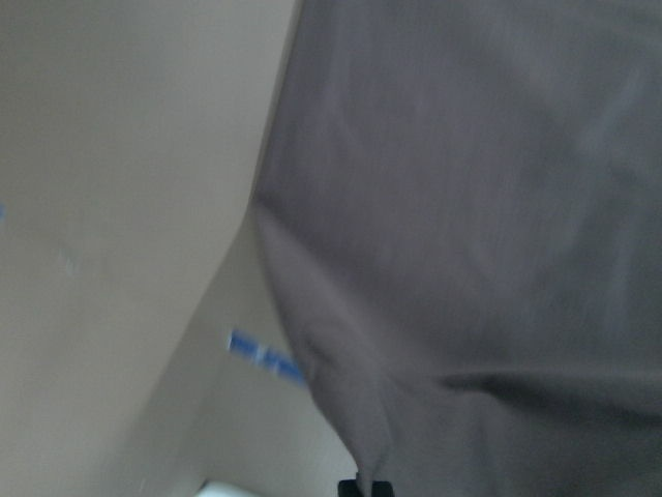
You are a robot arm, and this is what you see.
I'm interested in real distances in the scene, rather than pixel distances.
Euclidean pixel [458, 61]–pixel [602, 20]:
11 centimeters
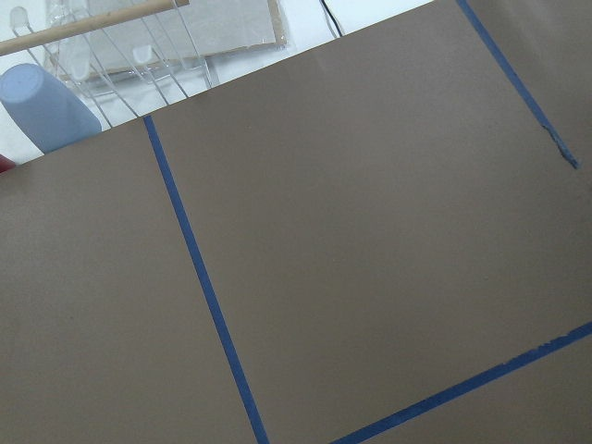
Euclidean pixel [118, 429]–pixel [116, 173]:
27 centimeters
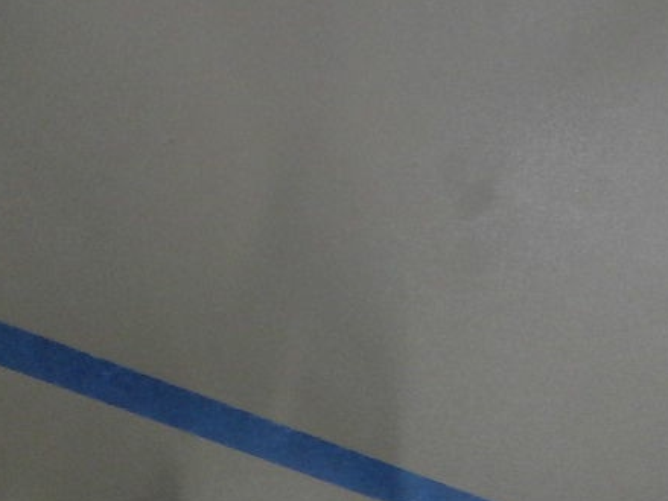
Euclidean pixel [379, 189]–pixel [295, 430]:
7 centimeters
